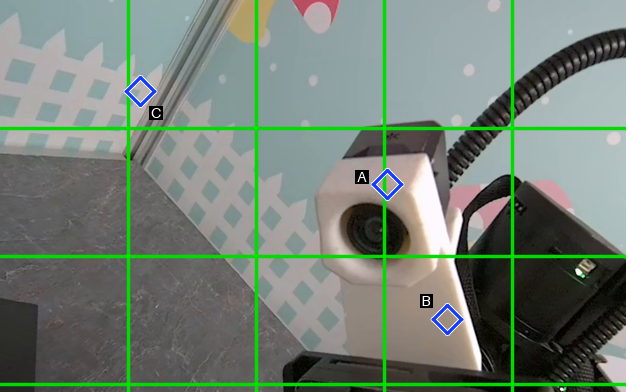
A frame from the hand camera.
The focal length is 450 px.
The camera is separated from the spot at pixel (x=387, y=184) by 4.7 inches.
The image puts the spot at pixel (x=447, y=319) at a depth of 5.7 inches.
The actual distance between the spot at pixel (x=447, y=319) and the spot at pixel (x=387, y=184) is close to 2.2 inches.
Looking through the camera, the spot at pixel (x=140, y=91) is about 31.2 inches away.
